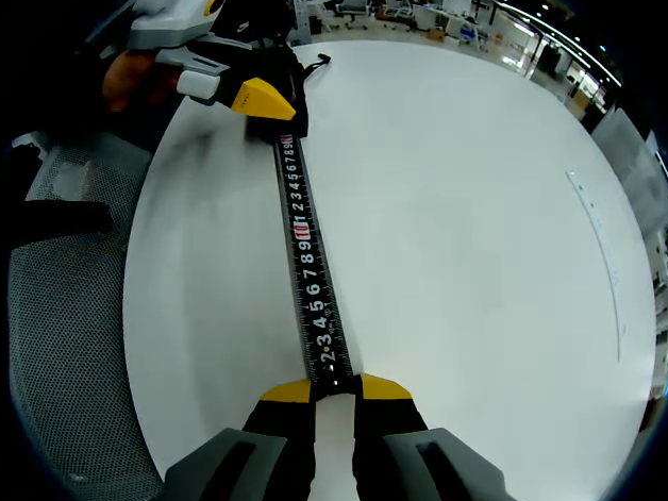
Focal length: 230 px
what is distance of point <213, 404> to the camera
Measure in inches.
4.6
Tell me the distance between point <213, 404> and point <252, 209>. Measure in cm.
15.4
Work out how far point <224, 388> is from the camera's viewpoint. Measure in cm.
12.1
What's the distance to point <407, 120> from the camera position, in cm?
19.6
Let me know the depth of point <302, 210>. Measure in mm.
146
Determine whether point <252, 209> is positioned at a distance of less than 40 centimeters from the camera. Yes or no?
Yes.
